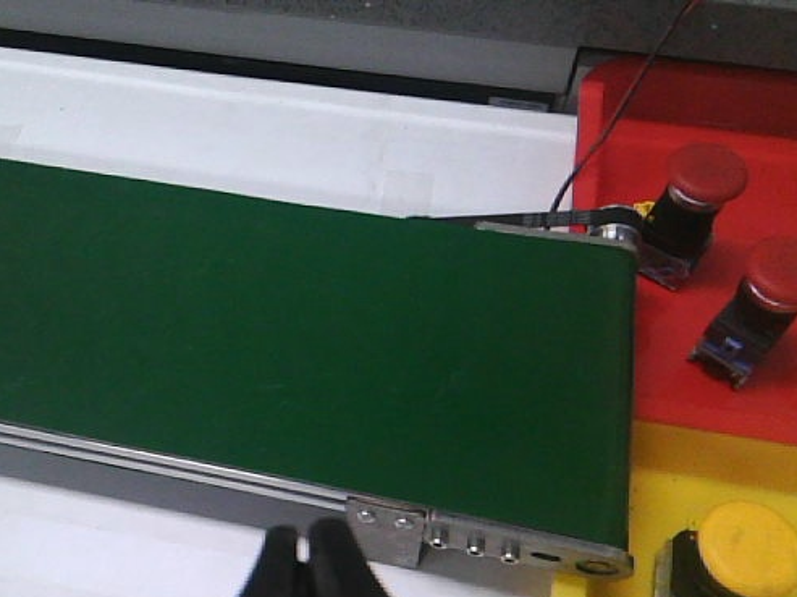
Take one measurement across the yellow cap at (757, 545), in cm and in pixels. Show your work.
Real span ≈ 3.5 cm
Opposite edges: (720, 583), (783, 520)
Span in pixels = √((783 - 720)² + (583 - 520)²) = 89 px
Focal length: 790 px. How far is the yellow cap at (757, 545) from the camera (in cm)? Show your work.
Distance from the camera = focal length × real span / span in pixels = 790 × 3.5 / 89 = 31.1 cm
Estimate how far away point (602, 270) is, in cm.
37.3
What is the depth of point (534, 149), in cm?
51.0
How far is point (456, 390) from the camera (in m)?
0.34
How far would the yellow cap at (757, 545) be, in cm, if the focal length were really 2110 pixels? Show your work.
Distance from the camera = focal length × real span / span in pixels = 2110 × 3.5 / 89 = 83.0 cm
